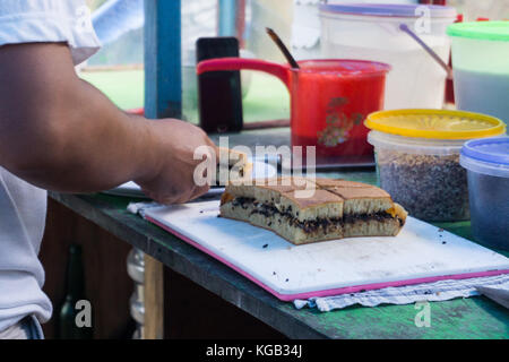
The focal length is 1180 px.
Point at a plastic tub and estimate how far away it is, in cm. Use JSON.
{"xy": [426, 158], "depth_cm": 125.5}
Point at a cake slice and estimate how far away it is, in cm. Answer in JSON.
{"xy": [313, 209], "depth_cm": 116.3}
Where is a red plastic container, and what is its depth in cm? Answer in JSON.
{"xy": [324, 101], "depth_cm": 147.7}
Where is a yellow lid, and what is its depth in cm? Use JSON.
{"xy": [436, 123], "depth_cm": 134.3}
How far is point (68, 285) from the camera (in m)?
1.86
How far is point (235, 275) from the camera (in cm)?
112.1
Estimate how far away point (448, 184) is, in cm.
126.0
